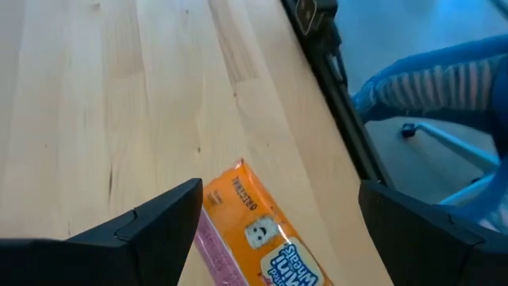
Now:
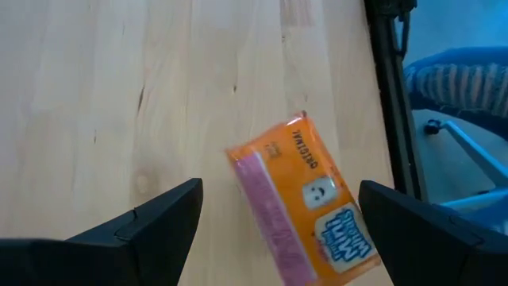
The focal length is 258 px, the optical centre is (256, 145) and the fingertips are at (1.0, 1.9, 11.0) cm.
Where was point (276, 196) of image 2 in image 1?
[221, 241]
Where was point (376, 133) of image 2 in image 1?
[341, 158]
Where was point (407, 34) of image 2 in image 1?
[343, 65]
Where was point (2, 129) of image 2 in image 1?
out of view
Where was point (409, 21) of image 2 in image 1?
[340, 54]
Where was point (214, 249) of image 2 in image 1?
out of view
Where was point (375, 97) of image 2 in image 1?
[331, 125]
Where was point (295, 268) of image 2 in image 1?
out of view
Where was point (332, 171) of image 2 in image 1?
[272, 210]
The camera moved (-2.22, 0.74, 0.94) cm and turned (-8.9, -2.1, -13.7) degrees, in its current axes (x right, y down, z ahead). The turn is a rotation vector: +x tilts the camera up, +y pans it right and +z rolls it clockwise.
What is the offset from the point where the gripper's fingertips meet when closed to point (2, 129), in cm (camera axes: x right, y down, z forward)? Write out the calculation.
Same point in image 1: out of view, so can't triangulate
Depth ~ 22.6 cm
Right of the camera ~ -22.5 cm
Down from the camera ~ -1.4 cm
Offset = (right, down, depth) - fingertips = (-22.5, -1.4, 22.6) - (1.0, 1.9, 11.0) = (-23.5, -3.3, 11.6) cm
Between the fingers? no
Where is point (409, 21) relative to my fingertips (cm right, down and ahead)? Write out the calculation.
Same point in image 1: (340, 54)
Lens distortion: small
With the camera's turn undone = (340, 54) rotated by (8.9, 2.1, 13.7) degrees = (382, 31)
Disparity in x = 382 - 409 = -27 px
Pixels from centre = 382 - 256 = 126 px
Depth = (focal length * move right - pixels from centre * move ahead) / disparity = (258 * (-2.22) - 126 * 0.94) / (-27) = (-572.76 - 118.44) / (-27) = -691.2 / (-27) = 25.6 cm
Right of the camera ~ 15.4 cm
Down from the camera ~ -12.5 cm
Offset = (right, down, depth) - fingertips = (15.4, -12.5, 25.6) - (1.0, 1.9, 11.0) = (14.4, -14.4, 14.6) cm
Between the fingers? no
